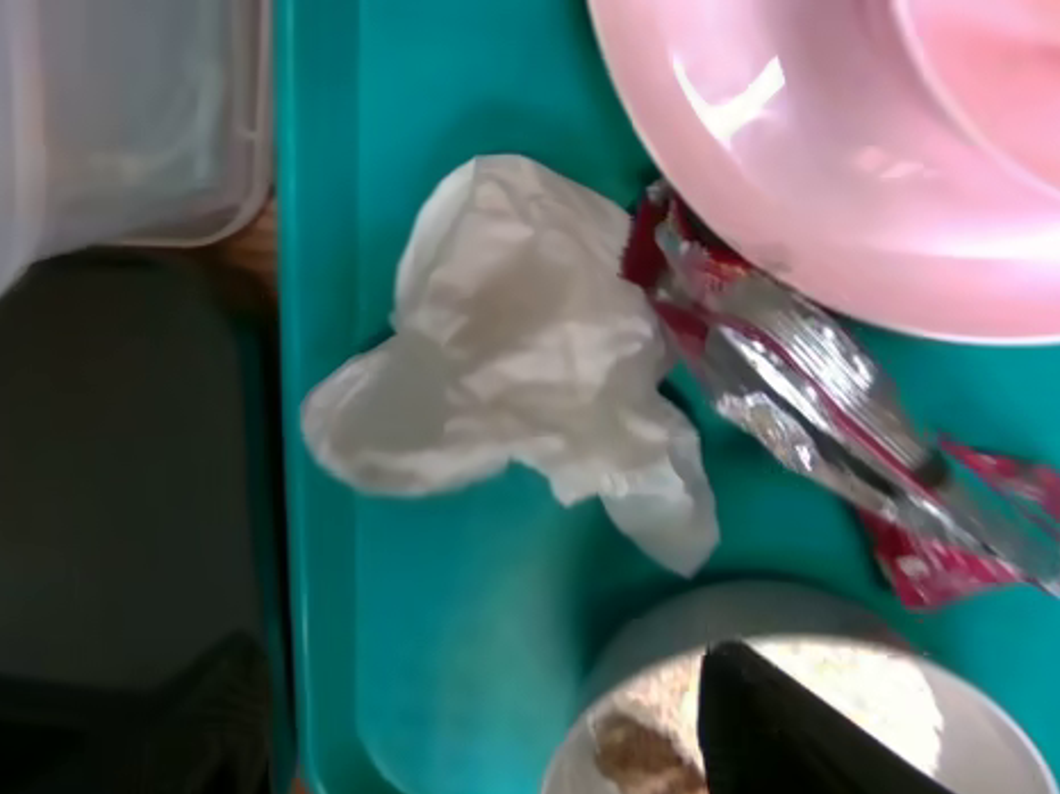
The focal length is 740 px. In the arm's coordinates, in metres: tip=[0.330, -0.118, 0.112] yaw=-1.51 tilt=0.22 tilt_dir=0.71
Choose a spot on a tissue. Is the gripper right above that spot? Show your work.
Tissue: at (510, 374)
Going straight down, the gripper lands at: (528, 479)
Offset right in the picture: about -0.004 m
Offset up in the picture: about 0.024 m
Picture right, in the arm's axes = (cos(yaw), sin(yaw)) = (cos(-1.51), sin(-1.51)) = (0.061, -0.998)
Picture up, in the arm's axes = (-sin(yaw), cos(yaw)) = (0.998, 0.061)
Move = offset right * picture right + offset up * picture up = -0.004 * (0.061, -0.998) + 0.024 * (0.998, 0.061) = (0.024, 0.005) m
Target = tip + move = (0.330, -0.118) + (0.024, 0.005) = (0.354, -0.113) m
Length of the move = sqrt(0.024^2 + 0.005^2) = 0.025 m
Lined up (within 0.02 m)? 0.025 >= 0.02, so no
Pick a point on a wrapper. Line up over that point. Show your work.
Wrapper: at (851, 444)
Going straight down, the gripper lands at: (528, 479)
Offset right in the picture: about 0.062 m
Offset up in the picture: about 0.015 m
Picture right, in the arm's axes = (cos(yaw), sin(yaw)) = (cos(-1.51), sin(-1.51)) = (0.061, -0.998)
Picture up, in the arm's axes = (-sin(yaw), cos(yaw)) = (0.998, 0.061)
Move = offset right * picture right + offset up * picture up = 0.062 * (0.061, -0.998) + 0.015 * (0.998, 0.061) = (0.019, -0.061) m
Target = tip + move = (0.330, -0.118) + (0.019, -0.061) = (0.349, -0.179) m
Length of the move = sqrt(0.019^2 + (-0.061)^2) = 0.064 m
Lined up already (within 0.02 m)? 0.064 >= 0.02, so no
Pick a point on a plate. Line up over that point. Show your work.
Plate: at (758, 194)
Going straight down, the gripper lands at: (528, 479)
Offset right in the picture: about 0.048 m
Offset up in the picture: about 0.060 m
Picture right, in the arm's axes = (cos(yaw), sin(yaw)) = (cos(-1.51), sin(-1.51)) = (0.061, -0.998)
Picture up, in the arm's axes = (-sin(yaw), cos(yaw)) = (0.998, 0.061)
Move = offset right * picture right + offset up * picture up = 0.048 * (0.061, -0.998) + 0.060 * (0.998, 0.061) = (0.063, -0.044) m
Target = tip + move = (0.330, -0.118) + (0.063, -0.044) = (0.393, -0.162) m
Length of the move = sqrt(0.063^2 + (-0.044)^2) = 0.077 m
Lined up already (within 0.02 m)? 0.077 >= 0.02, so no
